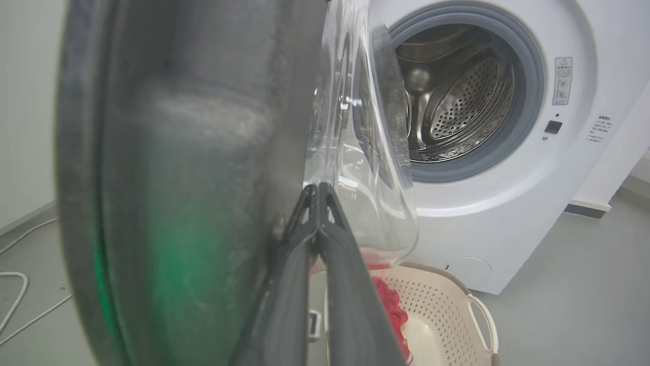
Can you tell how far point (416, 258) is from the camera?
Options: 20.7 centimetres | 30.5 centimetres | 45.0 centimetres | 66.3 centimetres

66.3 centimetres

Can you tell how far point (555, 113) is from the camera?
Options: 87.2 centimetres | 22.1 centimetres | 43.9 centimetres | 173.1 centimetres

43.9 centimetres

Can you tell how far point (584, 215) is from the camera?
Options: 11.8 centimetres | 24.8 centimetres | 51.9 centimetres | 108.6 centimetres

108.6 centimetres

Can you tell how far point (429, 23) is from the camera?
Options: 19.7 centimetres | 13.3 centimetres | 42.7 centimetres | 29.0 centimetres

42.7 centimetres

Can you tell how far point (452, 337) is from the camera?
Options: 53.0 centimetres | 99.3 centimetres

53.0 centimetres

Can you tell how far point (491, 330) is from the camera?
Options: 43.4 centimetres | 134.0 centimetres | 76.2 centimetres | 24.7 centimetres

43.4 centimetres

